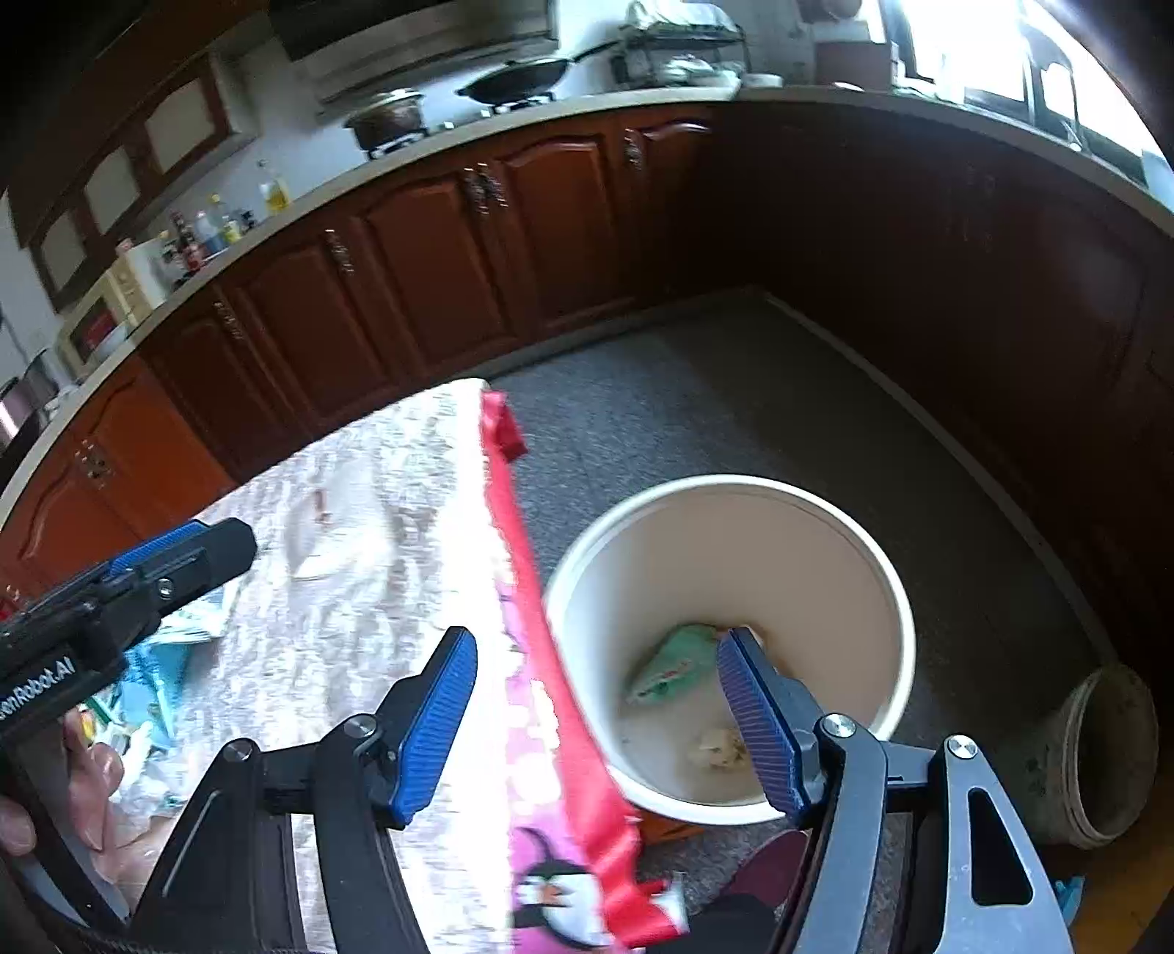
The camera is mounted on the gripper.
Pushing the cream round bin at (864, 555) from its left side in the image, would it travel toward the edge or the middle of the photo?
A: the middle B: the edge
B: the edge
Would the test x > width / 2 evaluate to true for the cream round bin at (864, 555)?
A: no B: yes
B: yes
